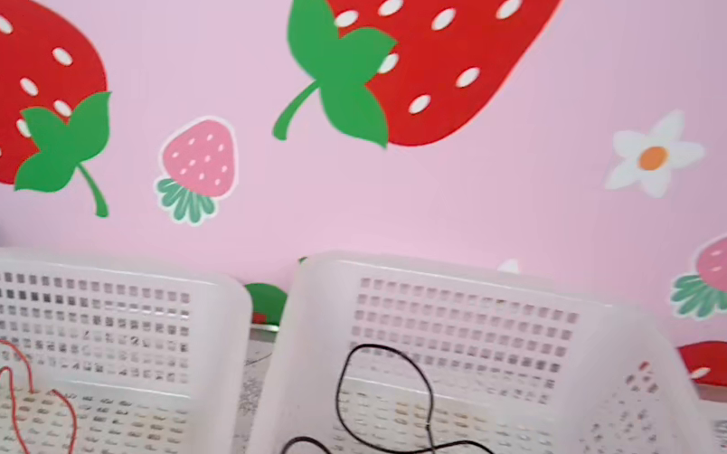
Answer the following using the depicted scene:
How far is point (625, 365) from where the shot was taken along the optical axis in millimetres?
488

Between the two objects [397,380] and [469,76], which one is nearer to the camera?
[469,76]

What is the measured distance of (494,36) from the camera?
475 millimetres

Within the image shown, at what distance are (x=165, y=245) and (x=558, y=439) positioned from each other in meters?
0.368

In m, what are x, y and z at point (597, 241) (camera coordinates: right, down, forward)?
(0.183, 0.015, 0.558)

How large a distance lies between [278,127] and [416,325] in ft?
0.614

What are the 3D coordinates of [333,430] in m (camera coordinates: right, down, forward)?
(-0.026, 0.153, 0.479)

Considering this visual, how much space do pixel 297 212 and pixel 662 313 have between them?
0.327 m

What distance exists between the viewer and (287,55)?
18.65 inches

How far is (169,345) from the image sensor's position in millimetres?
469

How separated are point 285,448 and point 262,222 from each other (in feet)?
0.732

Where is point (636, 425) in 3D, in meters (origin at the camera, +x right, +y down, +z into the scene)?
(0.178, 0.129, 0.453)

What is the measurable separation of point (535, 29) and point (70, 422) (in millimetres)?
436

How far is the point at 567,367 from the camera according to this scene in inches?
20.40

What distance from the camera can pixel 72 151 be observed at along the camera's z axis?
502mm

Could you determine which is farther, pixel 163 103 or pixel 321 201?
pixel 321 201

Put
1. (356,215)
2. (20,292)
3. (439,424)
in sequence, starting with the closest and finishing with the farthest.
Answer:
(20,292)
(439,424)
(356,215)

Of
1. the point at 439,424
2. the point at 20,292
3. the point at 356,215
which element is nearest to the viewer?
the point at 20,292

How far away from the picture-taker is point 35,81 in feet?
1.550

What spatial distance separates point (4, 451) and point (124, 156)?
0.249 metres

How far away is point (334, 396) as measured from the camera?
503 millimetres

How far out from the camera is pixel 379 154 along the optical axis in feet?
1.684

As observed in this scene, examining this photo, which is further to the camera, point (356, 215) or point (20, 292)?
point (356, 215)
